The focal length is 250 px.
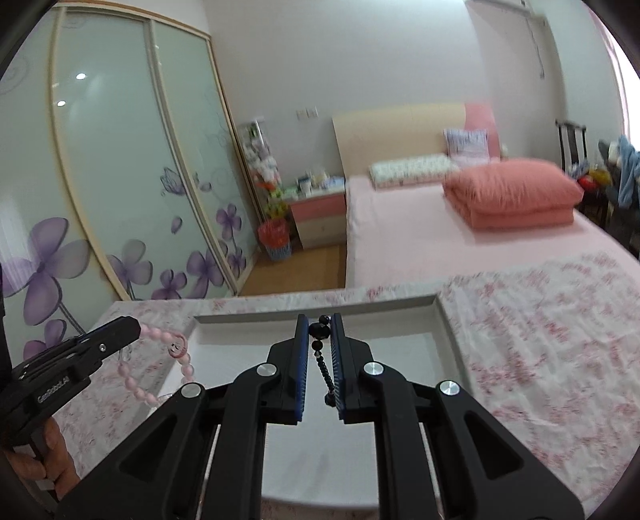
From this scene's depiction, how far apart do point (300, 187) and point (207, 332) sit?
5.922 ft

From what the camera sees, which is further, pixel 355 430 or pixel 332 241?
pixel 332 241

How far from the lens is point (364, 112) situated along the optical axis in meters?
1.745

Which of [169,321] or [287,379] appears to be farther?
[169,321]

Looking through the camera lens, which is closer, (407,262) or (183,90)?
(407,262)

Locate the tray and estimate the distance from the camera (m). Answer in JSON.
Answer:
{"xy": [447, 343], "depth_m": 0.207}

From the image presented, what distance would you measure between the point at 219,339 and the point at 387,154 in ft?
6.509

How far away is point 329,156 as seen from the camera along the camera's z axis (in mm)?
2026

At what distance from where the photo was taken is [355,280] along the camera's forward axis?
0.889 meters

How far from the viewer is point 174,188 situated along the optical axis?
126.1 centimetres

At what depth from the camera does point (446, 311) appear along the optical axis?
0.224m

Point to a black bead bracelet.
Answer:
(322, 360)

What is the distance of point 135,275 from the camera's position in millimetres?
933

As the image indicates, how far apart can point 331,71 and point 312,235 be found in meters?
1.445

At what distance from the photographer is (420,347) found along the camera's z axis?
0.233 metres

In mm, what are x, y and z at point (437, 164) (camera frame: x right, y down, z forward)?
(873, -706, 1581)

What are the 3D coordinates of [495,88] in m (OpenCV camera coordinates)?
(1.621, -1.582, 1.407)

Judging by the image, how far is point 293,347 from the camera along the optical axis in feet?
0.314

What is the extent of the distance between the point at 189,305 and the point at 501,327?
19.36 inches
